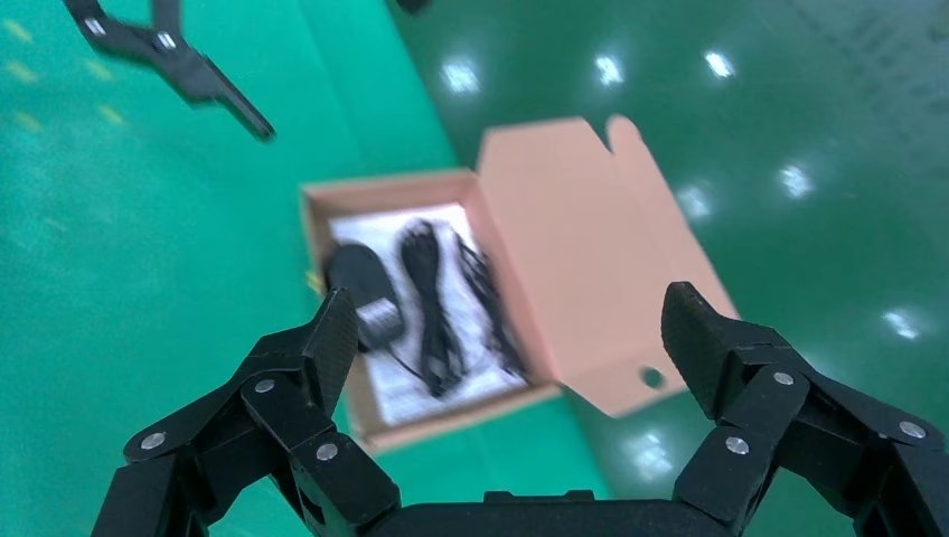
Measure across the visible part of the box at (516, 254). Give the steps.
Physical size ~ 29.3 cm
Edges: (488, 131), (550, 396)
Size in pixels = sqrt((550 - 488)**2 + (396 - 131)**2) = 272 px
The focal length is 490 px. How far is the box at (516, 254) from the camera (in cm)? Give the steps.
Depth = focal length * physical size / size in pixels = 490 * 29.3 / 272 = 52.8 cm
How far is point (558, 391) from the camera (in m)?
0.494
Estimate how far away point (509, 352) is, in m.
0.491
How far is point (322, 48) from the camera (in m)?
0.605
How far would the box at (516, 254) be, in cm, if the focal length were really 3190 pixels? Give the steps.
Depth = focal length * physical size / size in pixels = 3190 * 29.3 / 272 = 343.6 cm
